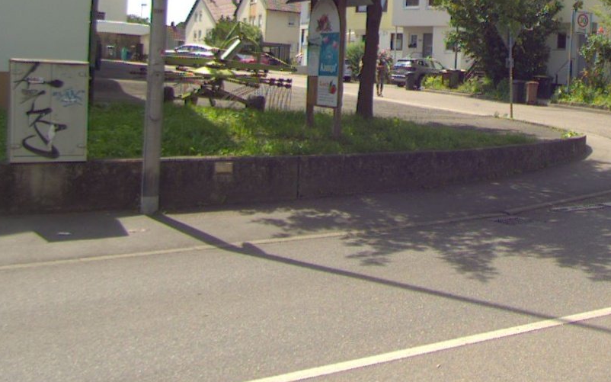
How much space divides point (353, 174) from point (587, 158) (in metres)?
5.88

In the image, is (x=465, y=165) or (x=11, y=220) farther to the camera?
(x=465, y=165)

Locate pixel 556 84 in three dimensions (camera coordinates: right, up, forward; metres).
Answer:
(10.22, 4.11, 29.30)

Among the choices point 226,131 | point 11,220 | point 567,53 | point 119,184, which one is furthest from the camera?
point 567,53

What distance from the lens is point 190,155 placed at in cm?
896

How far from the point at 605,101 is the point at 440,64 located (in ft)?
52.4

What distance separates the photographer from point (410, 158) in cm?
1037

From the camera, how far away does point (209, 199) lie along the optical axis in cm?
909

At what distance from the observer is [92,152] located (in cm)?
870

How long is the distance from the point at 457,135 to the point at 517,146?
1266 millimetres

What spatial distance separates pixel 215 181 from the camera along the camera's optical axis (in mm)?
9111

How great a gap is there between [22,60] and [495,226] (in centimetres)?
517

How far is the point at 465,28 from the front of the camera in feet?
116

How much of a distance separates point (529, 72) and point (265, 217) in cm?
2922

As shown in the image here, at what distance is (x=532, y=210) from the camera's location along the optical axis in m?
9.28

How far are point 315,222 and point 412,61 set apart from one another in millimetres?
34363

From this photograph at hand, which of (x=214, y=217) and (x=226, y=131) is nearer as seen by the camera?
(x=214, y=217)

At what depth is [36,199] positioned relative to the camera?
8.36 meters

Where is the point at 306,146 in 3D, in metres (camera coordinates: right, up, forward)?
(0.03, 0.55, 9.87)

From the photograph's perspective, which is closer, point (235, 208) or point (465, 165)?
point (235, 208)

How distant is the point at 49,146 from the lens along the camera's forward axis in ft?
27.4

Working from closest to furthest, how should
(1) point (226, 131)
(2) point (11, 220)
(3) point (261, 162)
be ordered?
1. (2) point (11, 220)
2. (3) point (261, 162)
3. (1) point (226, 131)

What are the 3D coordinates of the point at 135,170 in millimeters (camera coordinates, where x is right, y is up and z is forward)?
(-1772, 232, 8550)
